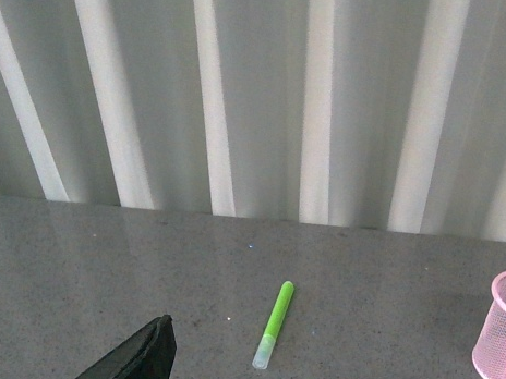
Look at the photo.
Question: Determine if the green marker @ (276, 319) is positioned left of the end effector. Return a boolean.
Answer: True

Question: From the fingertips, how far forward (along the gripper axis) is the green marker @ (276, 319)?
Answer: 30.3 cm.

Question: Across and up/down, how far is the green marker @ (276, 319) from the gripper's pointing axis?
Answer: Left: 4.2 cm, down: 24.8 cm.

